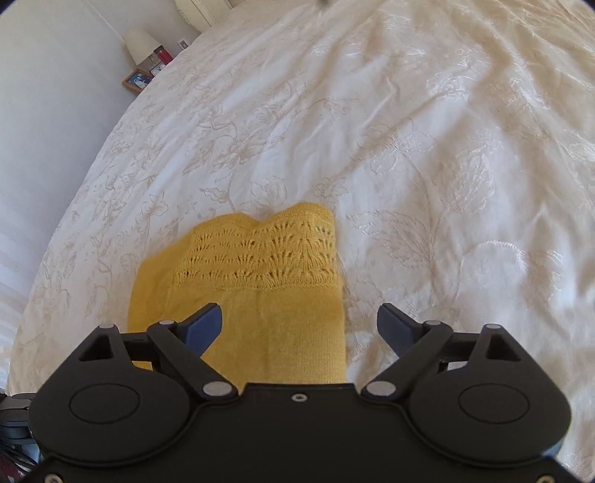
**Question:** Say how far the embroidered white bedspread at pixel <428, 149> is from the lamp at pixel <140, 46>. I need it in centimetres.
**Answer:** Around 177.2 centimetres, point to point.

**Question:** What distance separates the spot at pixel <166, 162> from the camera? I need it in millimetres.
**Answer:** About 407 millimetres.

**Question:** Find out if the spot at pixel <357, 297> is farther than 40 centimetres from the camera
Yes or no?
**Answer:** no

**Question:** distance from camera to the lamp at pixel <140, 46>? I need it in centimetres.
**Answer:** Close to 110.0 centimetres.

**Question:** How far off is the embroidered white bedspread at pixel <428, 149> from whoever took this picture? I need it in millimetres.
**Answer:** Roughly 207 millimetres.

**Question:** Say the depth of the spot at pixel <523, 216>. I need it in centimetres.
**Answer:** Depth: 14.9 centimetres.

